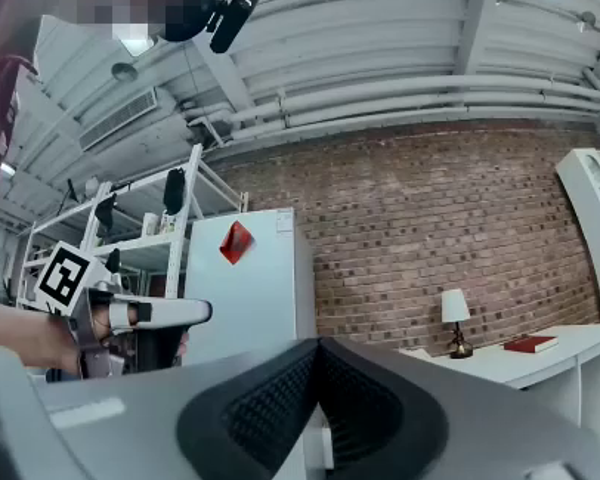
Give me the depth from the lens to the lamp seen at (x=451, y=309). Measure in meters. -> 1.035 m
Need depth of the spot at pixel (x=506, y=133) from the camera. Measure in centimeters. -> 137.4 cm
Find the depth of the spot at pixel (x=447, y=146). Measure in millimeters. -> 1502 mm
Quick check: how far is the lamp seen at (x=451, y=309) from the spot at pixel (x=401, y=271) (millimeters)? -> 395 mm
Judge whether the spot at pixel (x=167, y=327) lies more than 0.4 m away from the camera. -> No
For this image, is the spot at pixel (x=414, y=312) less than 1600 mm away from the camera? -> Yes
